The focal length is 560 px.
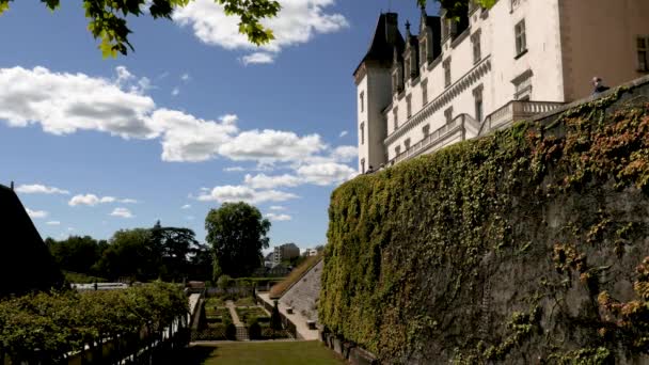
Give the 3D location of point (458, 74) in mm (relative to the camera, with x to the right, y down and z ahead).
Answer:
(6991, -5654, 29125)

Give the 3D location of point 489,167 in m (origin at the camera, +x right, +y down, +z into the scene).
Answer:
(3.17, -0.30, 10.72)

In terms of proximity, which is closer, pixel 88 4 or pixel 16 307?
pixel 88 4

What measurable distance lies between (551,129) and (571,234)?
173cm

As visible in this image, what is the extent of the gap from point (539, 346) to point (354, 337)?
396 inches

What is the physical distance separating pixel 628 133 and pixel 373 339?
10.8m

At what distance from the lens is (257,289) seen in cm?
6544

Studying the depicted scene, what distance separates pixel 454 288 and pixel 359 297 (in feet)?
21.7

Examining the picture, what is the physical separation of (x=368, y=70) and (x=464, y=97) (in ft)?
47.0

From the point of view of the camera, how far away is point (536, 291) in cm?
918

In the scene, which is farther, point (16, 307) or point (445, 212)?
point (445, 212)

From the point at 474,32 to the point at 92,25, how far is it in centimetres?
2495

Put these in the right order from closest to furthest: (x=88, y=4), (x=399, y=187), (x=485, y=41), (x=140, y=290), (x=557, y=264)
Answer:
(x=88, y=4)
(x=557, y=264)
(x=399, y=187)
(x=140, y=290)
(x=485, y=41)

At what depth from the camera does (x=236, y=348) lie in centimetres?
2408

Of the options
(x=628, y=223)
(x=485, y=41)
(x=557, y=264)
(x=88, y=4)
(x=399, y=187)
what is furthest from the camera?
(x=485, y=41)

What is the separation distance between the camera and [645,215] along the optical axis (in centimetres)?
712

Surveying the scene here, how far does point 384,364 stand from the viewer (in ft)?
50.0

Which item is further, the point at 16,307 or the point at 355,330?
the point at 355,330

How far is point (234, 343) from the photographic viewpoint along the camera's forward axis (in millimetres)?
26453

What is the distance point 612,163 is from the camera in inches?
301

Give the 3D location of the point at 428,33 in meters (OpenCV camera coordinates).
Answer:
(6.25, -8.94, 33.50)

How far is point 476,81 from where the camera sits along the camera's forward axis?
26.7 meters

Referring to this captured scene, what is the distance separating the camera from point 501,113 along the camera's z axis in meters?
17.6
